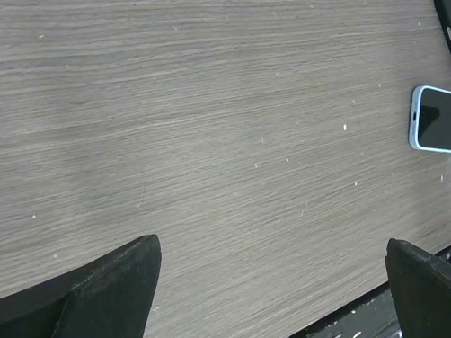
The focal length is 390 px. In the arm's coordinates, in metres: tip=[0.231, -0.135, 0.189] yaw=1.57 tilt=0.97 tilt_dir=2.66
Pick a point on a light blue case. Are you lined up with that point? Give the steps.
Light blue case: at (420, 89)
Spot straight below the gripper: (143, 207)
Error right in the picture ≈ 0.319 m
Error up in the picture ≈ 0.125 m
Picture right, in the arm's axes = (cos(yaw), sin(yaw)) = (cos(1.57), sin(1.57)) = (0.001, 1.000)
Picture up, in the arm's axes = (-sin(yaw), cos(yaw)) = (-1.000, 0.001)
Move = error right · picture right + error up · picture up = 0.319 · (0.001, 1.000) + 0.125 · (-1.000, 0.001) = (-0.125, 0.319) m
Target = tip + move = (0.231, -0.135) + (-0.125, 0.319) = (0.106, 0.184) m
Length of the move = √((-0.125)² + 0.319²) = 0.343 m
Lined up (within 0.02 m)? 0.343 ≥ 0.02, so no
